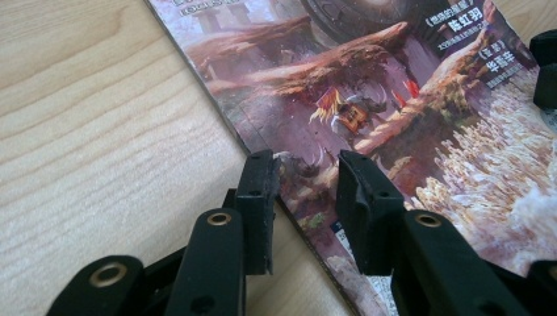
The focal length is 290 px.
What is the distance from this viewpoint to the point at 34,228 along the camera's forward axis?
9.1 cm

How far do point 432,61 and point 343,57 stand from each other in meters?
0.060

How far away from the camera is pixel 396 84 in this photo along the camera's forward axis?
0.470 feet

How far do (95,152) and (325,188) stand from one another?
0.281 feet

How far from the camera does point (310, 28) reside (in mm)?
145

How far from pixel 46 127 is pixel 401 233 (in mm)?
126

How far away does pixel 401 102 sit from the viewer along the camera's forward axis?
0.453 feet

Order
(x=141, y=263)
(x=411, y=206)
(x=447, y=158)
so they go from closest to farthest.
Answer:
(x=141, y=263) → (x=411, y=206) → (x=447, y=158)

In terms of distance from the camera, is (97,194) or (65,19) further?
(65,19)

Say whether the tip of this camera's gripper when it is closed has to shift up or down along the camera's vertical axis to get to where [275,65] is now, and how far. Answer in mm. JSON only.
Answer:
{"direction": "up", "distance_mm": 47}

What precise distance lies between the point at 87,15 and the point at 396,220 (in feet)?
0.515

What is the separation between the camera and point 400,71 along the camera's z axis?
0.489ft

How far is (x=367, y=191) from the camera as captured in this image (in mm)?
75

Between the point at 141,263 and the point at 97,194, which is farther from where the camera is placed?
the point at 97,194

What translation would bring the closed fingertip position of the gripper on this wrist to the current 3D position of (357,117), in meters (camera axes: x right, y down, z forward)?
(0.024, -0.024, 0.011)

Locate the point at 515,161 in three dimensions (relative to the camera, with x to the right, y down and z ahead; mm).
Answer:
(119, 2, 141)

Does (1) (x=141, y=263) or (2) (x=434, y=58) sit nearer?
(1) (x=141, y=263)

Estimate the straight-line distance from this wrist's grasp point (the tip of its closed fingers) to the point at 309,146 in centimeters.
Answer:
1.2

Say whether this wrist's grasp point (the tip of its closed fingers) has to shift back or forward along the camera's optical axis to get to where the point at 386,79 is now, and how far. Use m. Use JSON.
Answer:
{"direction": "forward", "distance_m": 0.031}

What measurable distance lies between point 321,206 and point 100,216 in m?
0.076

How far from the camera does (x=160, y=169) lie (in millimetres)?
107

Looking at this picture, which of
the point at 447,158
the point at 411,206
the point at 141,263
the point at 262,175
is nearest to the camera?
the point at 141,263

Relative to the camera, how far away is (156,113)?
117mm

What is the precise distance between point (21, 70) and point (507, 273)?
0.173m

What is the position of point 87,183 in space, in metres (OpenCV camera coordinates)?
(-0.067, 0.009, 0.100)

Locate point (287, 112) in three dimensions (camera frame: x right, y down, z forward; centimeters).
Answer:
(0.4, -1.8, 11.2)

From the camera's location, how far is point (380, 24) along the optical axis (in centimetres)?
16.3
